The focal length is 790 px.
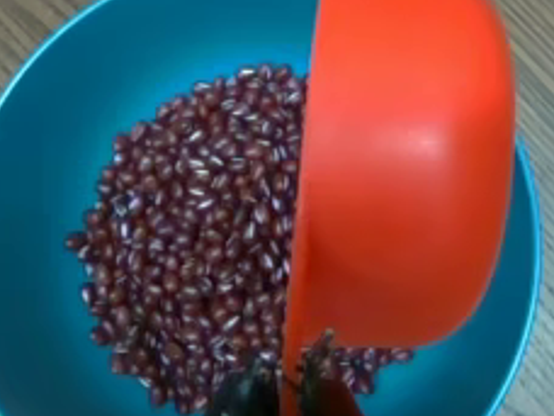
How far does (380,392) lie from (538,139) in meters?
0.126

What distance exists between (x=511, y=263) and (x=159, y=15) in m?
0.133

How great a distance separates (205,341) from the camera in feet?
0.884

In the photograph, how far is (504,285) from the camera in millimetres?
227

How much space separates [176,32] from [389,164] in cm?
18.0

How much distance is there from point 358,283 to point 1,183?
0.564 feet

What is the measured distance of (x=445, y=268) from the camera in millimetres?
102

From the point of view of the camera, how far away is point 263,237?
10.41 inches

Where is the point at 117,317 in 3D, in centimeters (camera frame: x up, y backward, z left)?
(-3.7, -27.7, 5.4)

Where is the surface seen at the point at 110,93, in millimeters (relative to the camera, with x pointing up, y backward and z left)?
(40, -272, 57)

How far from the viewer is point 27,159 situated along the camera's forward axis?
25.3 centimetres

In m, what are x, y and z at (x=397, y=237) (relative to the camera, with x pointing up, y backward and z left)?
(-0.003, -0.100, -0.015)

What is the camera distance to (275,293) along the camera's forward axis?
263mm

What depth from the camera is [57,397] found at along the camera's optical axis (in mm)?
250

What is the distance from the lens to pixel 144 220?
0.277m

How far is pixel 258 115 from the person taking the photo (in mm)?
277

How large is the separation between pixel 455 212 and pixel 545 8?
0.260m

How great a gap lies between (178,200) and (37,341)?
64 mm
